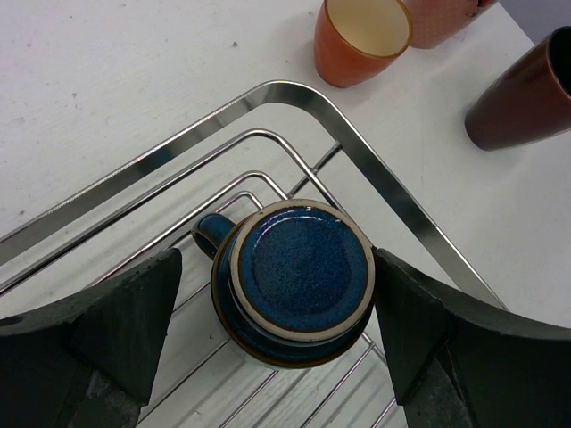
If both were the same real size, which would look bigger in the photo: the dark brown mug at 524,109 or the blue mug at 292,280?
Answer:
the blue mug
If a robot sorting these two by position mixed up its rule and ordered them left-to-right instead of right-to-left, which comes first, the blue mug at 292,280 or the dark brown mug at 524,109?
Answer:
the blue mug
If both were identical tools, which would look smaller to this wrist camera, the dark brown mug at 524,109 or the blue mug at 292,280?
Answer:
the dark brown mug
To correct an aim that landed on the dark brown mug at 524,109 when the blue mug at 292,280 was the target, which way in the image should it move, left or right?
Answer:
left
